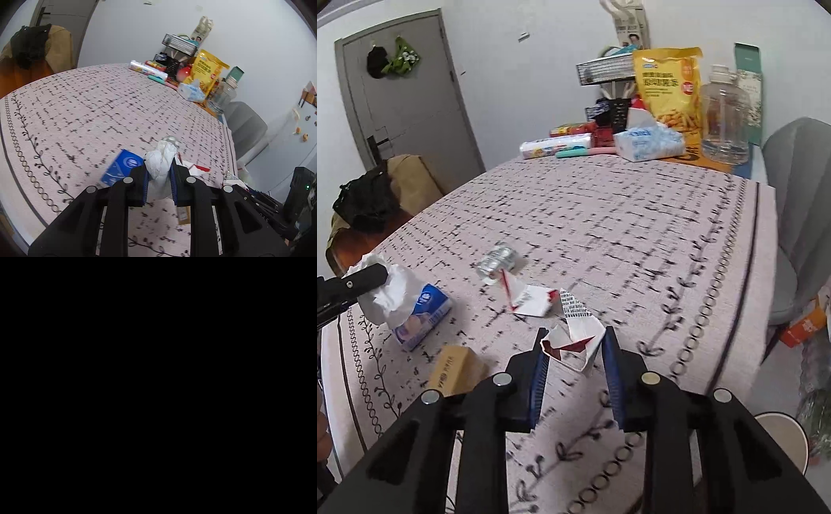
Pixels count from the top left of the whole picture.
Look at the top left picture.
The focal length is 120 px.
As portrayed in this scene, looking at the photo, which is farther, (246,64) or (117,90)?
(246,64)

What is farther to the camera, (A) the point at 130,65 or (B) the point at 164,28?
(B) the point at 164,28

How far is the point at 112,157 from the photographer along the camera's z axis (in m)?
0.190

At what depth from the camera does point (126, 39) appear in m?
0.993

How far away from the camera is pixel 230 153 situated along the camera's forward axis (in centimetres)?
38.1

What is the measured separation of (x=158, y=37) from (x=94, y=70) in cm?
81.0

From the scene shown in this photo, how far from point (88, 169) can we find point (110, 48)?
4.636 ft

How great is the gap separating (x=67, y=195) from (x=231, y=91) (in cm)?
74.6

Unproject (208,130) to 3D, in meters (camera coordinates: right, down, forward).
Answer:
(0.190, 0.014, 0.432)

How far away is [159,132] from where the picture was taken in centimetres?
29.4

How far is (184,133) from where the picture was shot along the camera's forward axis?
1.120ft

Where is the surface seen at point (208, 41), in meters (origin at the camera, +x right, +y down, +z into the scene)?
(0.416, -0.703, 0.764)

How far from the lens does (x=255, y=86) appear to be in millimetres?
760

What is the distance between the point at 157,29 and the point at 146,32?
12.0 cm

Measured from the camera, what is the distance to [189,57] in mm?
781

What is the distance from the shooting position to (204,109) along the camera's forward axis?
586 mm

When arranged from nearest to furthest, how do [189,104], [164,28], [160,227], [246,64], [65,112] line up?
1. [160,227]
2. [65,112]
3. [189,104]
4. [246,64]
5. [164,28]
